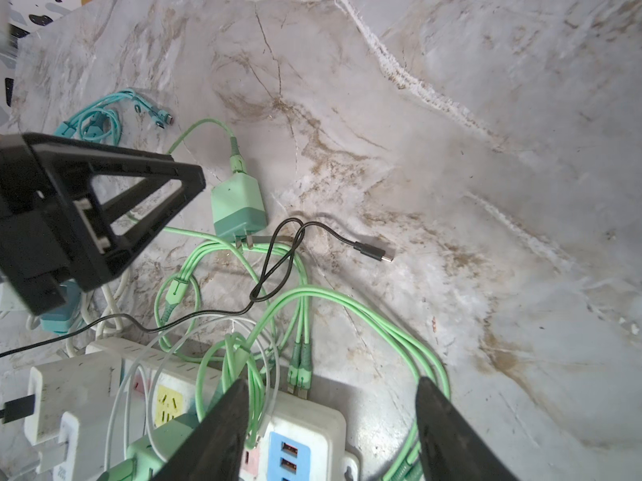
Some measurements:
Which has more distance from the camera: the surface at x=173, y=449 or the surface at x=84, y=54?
surface at x=84, y=54
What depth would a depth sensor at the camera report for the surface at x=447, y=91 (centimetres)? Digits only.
18.4
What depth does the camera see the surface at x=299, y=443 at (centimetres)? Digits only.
18.3
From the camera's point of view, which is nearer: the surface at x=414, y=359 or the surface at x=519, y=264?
surface at x=519, y=264
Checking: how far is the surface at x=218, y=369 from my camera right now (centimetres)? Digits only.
26.1
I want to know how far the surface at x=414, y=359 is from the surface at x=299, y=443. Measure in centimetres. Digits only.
9.4
